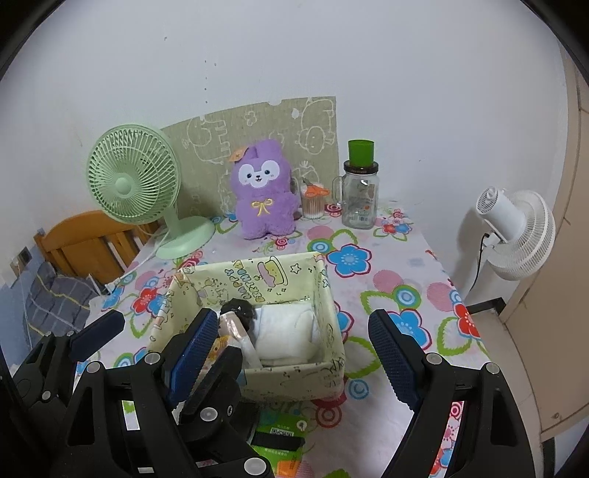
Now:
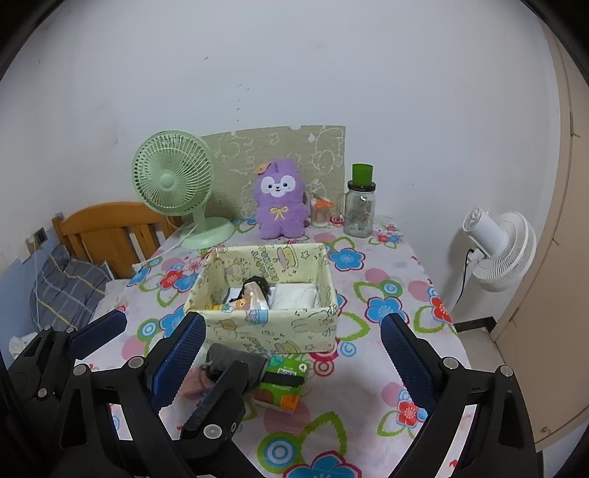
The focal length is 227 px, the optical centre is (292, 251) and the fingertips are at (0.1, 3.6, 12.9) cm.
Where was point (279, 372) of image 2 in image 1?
[272, 433]
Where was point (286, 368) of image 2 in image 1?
[281, 428]
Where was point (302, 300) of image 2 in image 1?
[296, 329]
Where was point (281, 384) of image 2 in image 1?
[276, 448]
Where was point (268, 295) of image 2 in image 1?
[253, 322]
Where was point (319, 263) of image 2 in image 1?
[315, 279]
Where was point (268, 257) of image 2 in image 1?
[247, 275]
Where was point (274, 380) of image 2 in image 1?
[266, 442]
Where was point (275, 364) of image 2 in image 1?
[267, 422]
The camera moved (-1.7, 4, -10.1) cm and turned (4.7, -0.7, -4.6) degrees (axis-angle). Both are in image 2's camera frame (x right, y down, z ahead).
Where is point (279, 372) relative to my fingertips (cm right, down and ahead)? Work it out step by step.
Same point in image 1: (272, 433)
Lens distortion: too large to triangulate
Depth ≈ 26.0 cm
Right of the camera ≈ -1.7 cm
Down from the camera ≈ 15.4 cm
Offset = (right, down, depth) − fingertips = (-1.7, 15.4, 26.0) − (0.1, 3.6, 12.9) = (-1.8, 11.8, 13.1) cm
Between the fingers? no
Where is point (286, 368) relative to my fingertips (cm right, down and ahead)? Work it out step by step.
Same point in image 1: (281, 428)
Lens distortion: too large to triangulate
Depth ≈ 26.5 cm
Right of the camera ≈ -0.8 cm
Down from the camera ≈ 15.1 cm
Offset = (right, down, depth) − fingertips = (-0.8, 15.1, 26.5) − (0.1, 3.6, 12.9) = (-0.9, 11.5, 13.6) cm
Between the fingers? no
